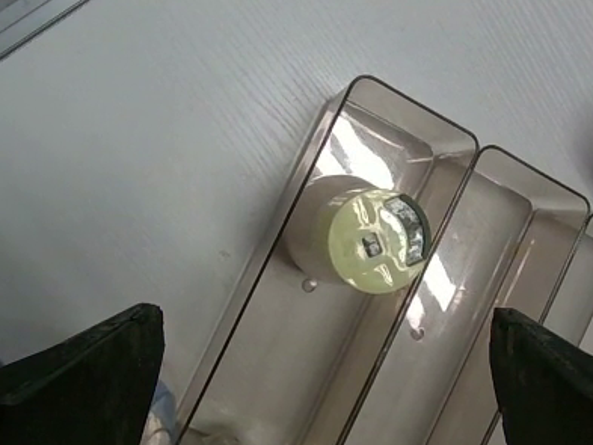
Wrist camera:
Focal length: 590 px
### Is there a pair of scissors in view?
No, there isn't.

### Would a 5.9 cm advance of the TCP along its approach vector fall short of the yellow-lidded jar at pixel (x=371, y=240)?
yes

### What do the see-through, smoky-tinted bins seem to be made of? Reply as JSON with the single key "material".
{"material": "plastic"}

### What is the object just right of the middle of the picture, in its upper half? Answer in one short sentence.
It is a round, jar-like container with a pale yellow-green top.

